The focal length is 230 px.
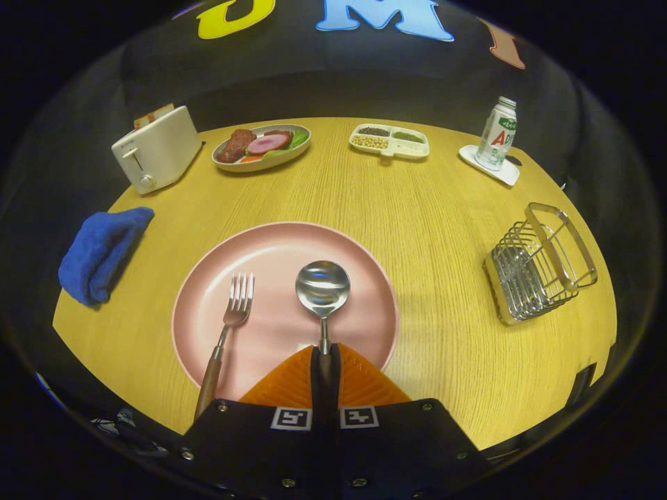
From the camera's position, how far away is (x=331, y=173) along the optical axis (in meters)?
0.357

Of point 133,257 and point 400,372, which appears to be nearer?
point 400,372

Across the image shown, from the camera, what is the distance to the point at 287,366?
0.356 feet

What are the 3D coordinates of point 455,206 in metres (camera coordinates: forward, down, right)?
(0.329, -0.083, 0.199)

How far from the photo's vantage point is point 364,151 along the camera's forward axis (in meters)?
0.389

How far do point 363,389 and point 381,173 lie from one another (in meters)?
0.357

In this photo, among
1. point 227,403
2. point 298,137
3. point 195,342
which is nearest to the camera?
point 227,403

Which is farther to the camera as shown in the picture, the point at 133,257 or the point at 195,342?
the point at 133,257

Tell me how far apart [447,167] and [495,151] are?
0.436ft

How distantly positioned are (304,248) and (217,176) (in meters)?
0.264

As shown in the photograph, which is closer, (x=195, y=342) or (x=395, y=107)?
(x=195, y=342)

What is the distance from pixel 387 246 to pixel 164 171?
17.51 inches

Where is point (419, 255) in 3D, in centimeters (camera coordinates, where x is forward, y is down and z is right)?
(28.5, 0.7, 11.3)

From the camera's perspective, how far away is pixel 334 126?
47.4 cm

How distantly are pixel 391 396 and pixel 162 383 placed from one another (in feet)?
0.903

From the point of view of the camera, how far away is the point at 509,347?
195mm

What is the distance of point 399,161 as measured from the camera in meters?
0.376

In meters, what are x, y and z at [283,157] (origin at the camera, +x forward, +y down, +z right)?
(0.361, -0.184, -0.085)

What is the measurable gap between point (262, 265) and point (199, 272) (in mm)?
75

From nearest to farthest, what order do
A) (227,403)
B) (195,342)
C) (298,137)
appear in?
(227,403), (195,342), (298,137)

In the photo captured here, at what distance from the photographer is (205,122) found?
521 millimetres

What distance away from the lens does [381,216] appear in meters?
0.317

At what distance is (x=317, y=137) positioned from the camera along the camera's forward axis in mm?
438
